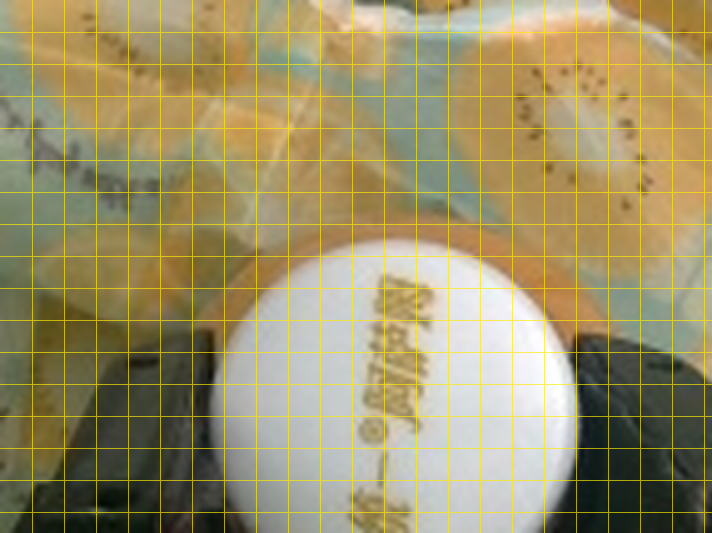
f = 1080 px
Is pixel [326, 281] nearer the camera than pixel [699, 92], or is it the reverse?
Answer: pixel [326, 281]
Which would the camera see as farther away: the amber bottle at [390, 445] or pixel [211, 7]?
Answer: pixel [211, 7]
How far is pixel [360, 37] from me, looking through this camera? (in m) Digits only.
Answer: 0.190
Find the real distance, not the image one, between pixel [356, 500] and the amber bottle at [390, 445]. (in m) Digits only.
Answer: 0.006
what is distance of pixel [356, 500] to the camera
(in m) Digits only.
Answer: 0.092
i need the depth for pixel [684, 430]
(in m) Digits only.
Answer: 0.086
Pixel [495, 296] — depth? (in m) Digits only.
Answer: 0.095
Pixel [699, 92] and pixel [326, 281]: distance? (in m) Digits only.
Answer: 0.111
